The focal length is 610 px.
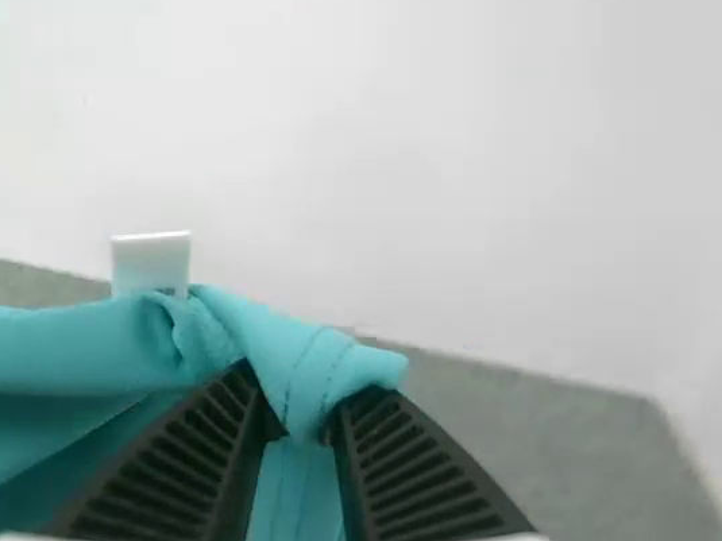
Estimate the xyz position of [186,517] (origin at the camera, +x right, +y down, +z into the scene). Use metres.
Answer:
(-0.025, 0.035, 0.087)

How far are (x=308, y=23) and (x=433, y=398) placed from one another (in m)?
0.370

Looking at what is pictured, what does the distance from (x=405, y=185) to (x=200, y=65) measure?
0.213 meters

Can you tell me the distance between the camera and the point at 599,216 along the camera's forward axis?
1.930 ft

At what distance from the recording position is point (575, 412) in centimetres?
64.9

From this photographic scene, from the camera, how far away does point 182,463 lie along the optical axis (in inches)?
3.81

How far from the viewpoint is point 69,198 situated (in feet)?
1.928

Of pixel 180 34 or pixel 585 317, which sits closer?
pixel 180 34

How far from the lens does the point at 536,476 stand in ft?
1.840

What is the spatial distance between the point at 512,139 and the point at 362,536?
19.95 inches

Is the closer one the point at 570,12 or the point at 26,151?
the point at 570,12

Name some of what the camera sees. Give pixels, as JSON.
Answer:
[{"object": "white tag", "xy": [151, 263]}]

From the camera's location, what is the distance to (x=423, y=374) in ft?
2.095

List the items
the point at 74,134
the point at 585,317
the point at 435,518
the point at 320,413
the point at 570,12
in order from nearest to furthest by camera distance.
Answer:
1. the point at 435,518
2. the point at 320,413
3. the point at 570,12
4. the point at 74,134
5. the point at 585,317

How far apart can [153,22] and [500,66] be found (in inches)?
11.60

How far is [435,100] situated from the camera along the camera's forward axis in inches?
21.02

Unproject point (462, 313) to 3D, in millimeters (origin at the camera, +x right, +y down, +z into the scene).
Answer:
(108, 46, 653)

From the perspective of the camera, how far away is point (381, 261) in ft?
2.042
